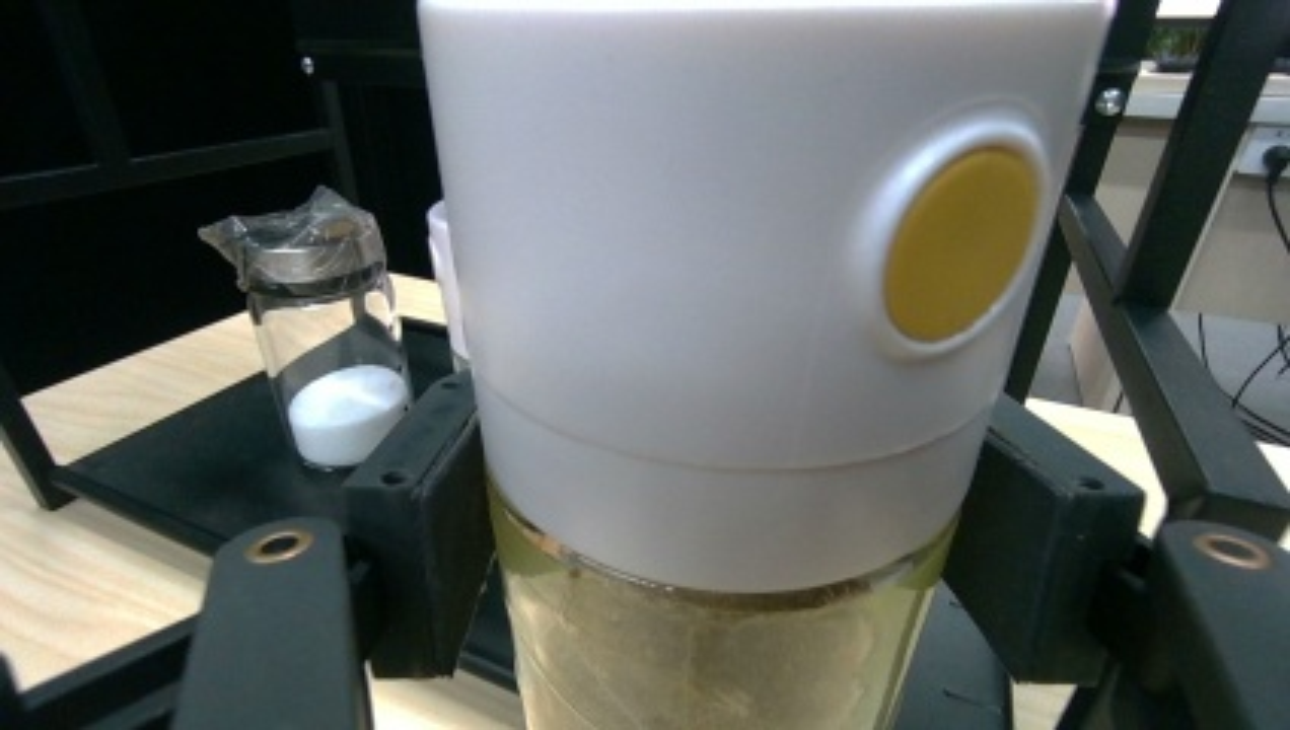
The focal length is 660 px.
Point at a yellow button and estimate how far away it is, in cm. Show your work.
Location: (962, 244)
Endpoints: (913, 335), (1007, 147)
Size in pixels = √((1007 − 913)² + (335 − 147)²) = 210 px
True size ≈ 1.2 cm
Depth = focal length × true size ÷ size in pixels = 660 × 1.2 ÷ 210 = 3.8 cm
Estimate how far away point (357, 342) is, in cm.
28.2
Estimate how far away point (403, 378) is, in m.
0.313
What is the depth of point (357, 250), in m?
0.272
